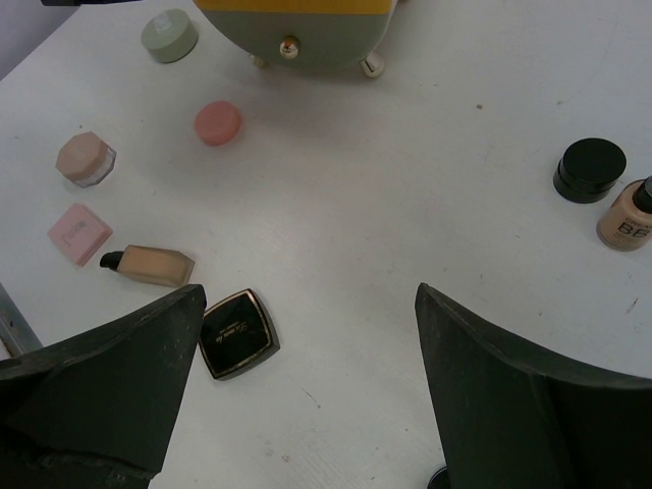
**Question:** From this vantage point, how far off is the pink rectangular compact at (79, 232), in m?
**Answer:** Looks like 0.467 meters.

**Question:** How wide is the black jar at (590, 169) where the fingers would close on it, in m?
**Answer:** Close to 0.044 meters.

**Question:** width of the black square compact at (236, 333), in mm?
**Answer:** Just about 70 millimeters.

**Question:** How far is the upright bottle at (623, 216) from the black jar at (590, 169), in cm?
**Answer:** About 5.1 centimeters apart.

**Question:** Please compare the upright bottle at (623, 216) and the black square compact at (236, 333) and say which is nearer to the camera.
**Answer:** Pretty sure it's the upright bottle.

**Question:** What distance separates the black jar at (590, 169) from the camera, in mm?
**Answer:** Its depth is about 317 millimeters.

